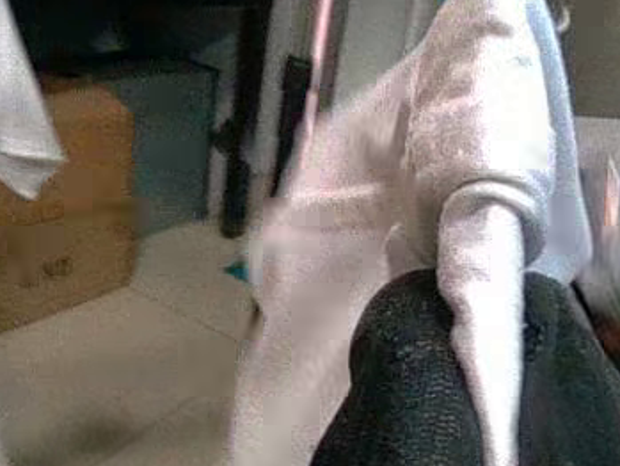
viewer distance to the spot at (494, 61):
3 in.
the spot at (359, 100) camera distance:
5 in.
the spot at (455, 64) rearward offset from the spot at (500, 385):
1 in.
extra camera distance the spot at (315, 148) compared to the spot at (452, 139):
2 in.
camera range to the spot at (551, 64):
3 in.
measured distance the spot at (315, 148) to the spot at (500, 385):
3 in.
